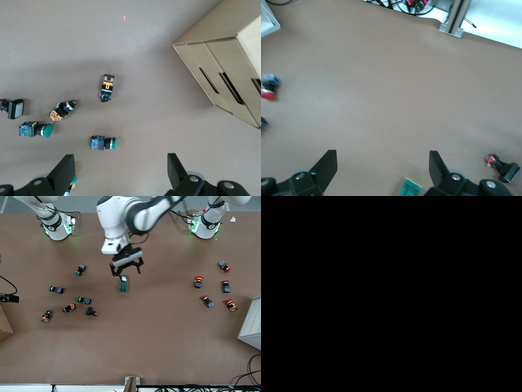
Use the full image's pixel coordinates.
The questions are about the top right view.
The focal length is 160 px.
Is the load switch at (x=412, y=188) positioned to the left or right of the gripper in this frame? right
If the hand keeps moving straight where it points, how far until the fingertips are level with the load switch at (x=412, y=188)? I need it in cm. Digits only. 21.1
